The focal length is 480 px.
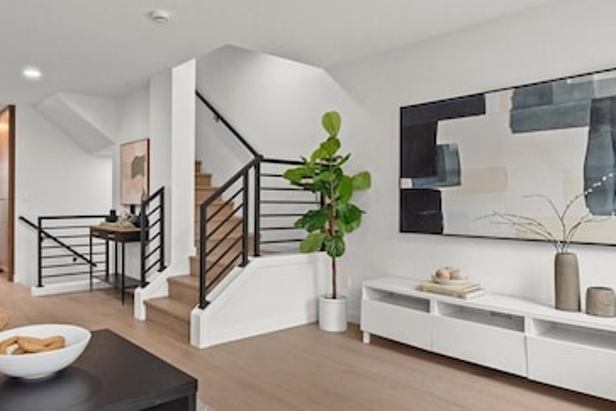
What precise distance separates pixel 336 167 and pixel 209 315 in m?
1.64

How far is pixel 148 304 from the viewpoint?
14.5 ft

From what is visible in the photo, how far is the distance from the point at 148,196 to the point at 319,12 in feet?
9.39

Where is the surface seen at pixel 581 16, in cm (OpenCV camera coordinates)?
(169, -119, 324)

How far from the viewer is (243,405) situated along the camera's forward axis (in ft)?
8.77

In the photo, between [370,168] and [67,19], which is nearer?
[67,19]

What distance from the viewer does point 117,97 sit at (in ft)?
20.6

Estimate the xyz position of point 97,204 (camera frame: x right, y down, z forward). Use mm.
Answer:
(-3335, -13, 7140)

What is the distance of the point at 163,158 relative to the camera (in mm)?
4960

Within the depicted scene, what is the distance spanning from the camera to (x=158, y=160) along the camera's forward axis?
504 cm

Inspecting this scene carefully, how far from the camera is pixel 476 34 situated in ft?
12.2

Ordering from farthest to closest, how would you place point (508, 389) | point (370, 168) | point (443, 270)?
point (370, 168) > point (443, 270) > point (508, 389)

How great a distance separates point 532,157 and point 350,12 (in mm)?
1573

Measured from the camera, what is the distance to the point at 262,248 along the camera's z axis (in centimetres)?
501

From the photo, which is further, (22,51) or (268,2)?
(22,51)

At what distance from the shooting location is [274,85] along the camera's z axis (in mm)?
5419

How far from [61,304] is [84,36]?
2874 millimetres

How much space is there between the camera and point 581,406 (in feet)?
9.43

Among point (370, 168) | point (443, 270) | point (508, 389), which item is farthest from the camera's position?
point (370, 168)

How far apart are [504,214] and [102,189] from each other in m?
5.87

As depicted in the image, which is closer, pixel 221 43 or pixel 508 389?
pixel 508 389

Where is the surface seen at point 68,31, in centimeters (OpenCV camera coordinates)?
(-193, -140, 360)

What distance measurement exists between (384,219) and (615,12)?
2.13 metres
